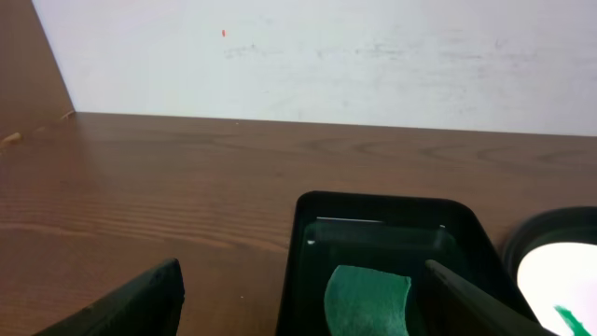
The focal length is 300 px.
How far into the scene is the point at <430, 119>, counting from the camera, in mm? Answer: 569 millimetres
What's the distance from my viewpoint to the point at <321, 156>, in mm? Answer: 491 millimetres
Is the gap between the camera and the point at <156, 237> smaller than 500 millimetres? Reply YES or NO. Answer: YES
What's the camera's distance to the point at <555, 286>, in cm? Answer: 27.0 centimetres
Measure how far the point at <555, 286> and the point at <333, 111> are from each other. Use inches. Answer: 16.3 inches
